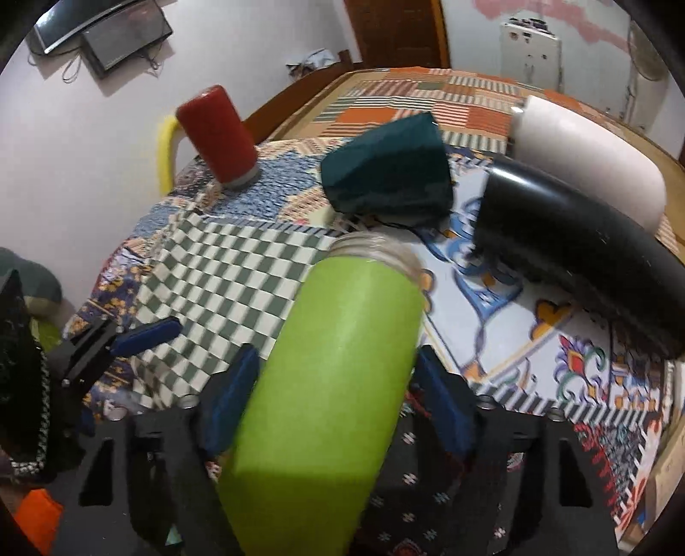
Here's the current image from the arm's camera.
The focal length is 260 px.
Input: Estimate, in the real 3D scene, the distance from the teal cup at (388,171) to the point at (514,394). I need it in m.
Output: about 0.149 metres
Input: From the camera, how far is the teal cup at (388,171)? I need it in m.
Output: about 0.151 metres
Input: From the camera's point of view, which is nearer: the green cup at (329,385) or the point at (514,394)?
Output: the green cup at (329,385)
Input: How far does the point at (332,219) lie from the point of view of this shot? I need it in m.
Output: about 0.213 metres
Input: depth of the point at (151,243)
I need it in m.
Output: about 0.411 metres
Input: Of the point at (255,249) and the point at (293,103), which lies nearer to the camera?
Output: the point at (255,249)
